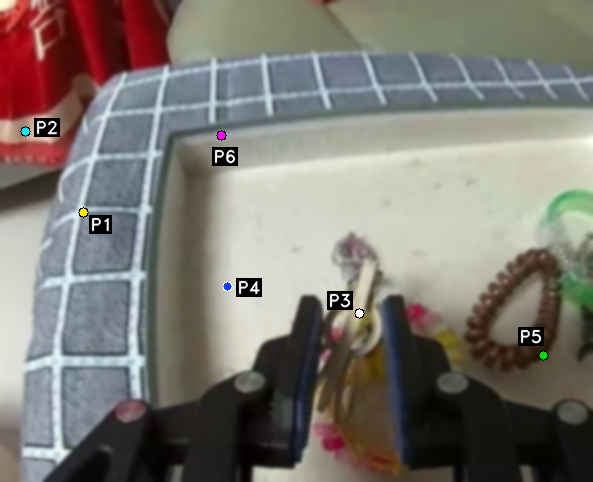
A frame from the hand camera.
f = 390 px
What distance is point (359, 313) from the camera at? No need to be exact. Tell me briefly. 5 inches or so.
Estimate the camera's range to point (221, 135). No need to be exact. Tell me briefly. Looks like 8 inches.
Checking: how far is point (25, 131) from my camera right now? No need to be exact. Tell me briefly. About 24 inches from the camera.
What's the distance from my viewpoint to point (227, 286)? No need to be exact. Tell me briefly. Approximately 7 inches.
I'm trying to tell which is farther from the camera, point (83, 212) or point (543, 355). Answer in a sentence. That's point (83, 212).
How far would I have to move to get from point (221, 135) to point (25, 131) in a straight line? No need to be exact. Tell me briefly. About 27 inches apart.
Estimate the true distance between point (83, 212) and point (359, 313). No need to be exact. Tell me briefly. 6 inches or so.
